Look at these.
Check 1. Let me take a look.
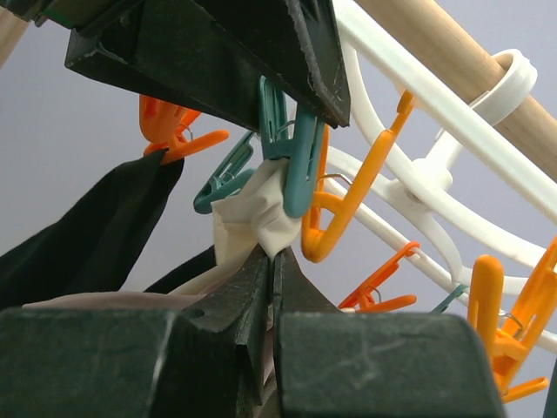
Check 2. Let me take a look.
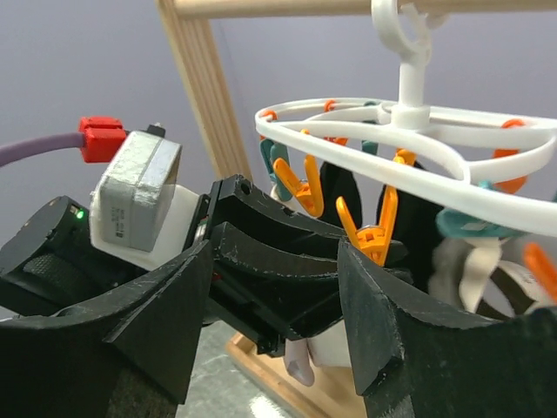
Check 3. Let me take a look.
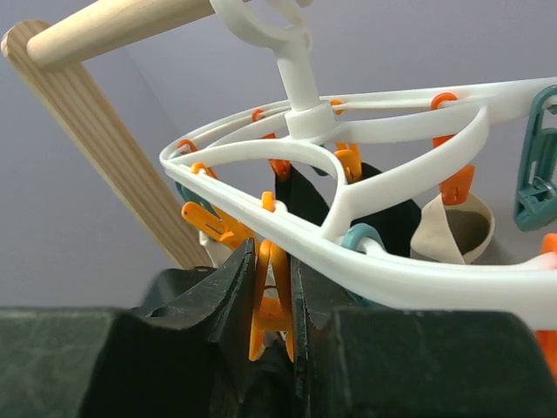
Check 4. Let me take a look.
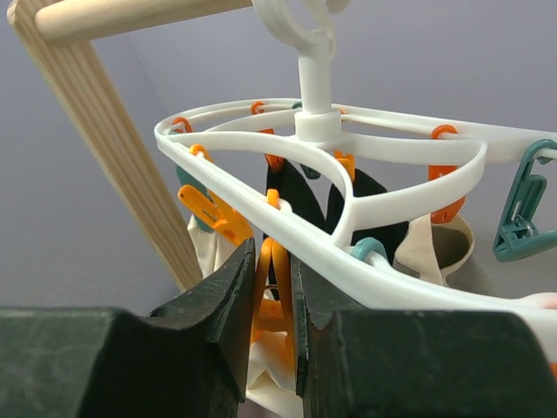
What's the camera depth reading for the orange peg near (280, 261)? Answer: Maybe 130 mm.
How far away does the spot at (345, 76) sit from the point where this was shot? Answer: Somewhere near 461 mm.
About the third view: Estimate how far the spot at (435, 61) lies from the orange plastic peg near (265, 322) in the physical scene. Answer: Just about 382 mm.
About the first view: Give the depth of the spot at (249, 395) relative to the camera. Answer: It's 76 mm away.
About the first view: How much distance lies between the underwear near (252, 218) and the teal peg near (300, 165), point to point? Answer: Around 27 mm.
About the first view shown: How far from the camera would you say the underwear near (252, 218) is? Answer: It's 133 mm away.
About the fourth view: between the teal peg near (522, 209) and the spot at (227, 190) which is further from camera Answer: the teal peg near (522, 209)
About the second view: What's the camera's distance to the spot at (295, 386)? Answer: Close to 578 mm.
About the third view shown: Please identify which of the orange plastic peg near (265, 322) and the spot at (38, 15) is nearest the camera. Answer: I'd say the orange plastic peg near (265, 322).
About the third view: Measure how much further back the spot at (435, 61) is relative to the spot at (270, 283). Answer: Roughly 250 mm.
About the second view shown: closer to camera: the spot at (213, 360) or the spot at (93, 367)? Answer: The nearer one is the spot at (93, 367).
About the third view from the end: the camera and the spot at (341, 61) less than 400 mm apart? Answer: nope
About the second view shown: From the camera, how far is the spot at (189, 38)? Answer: I'd say 348 mm.
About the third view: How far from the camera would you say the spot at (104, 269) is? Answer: Approximately 650 mm.
